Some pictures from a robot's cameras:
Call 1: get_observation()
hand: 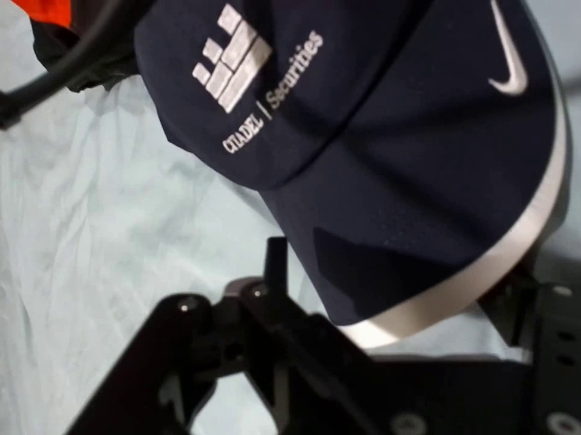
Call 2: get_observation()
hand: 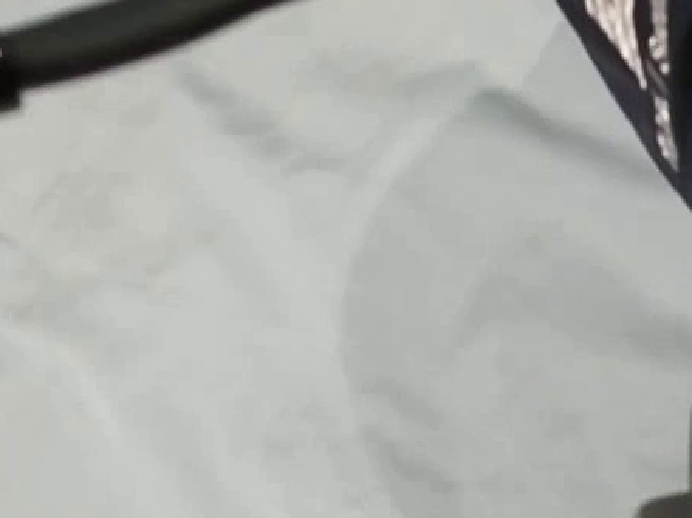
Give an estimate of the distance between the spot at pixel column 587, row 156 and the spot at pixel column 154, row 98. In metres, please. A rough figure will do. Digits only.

0.19

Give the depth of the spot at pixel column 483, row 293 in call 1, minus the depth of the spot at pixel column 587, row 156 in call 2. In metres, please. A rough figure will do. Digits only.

-0.24

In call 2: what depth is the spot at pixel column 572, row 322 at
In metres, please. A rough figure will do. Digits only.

0.38

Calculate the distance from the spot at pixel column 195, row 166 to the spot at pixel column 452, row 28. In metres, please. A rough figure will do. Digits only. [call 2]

0.12

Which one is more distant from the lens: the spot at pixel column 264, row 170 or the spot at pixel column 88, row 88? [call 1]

spot at pixel column 88, row 88

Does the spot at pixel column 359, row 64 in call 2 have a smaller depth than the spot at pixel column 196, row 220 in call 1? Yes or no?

No.

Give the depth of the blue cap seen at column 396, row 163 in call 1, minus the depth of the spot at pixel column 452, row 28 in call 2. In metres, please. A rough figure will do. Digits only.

-0.27

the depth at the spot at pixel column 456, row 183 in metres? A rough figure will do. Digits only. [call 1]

0.14

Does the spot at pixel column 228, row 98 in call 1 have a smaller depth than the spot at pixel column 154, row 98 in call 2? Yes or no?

Yes.

